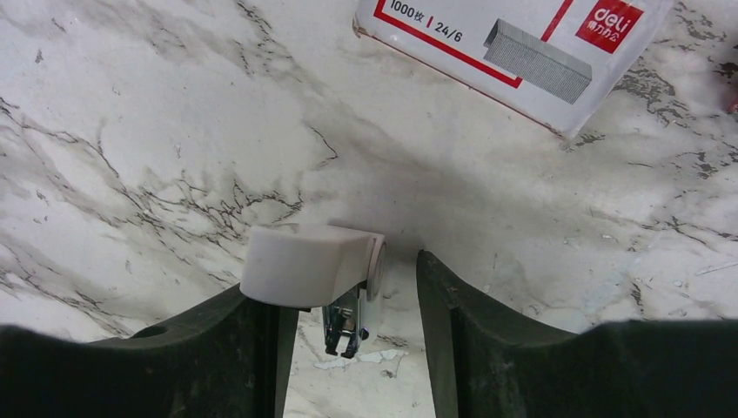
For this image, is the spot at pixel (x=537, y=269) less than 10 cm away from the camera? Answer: no
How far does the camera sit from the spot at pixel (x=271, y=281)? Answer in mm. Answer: roughly 83 mm
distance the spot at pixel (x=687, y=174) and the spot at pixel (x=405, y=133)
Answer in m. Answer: roughly 0.087 m
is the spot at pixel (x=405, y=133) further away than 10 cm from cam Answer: yes
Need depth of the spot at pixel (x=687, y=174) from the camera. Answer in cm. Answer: roughly 11.4 cm
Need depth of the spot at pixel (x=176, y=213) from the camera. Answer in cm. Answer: roughly 17.3 cm
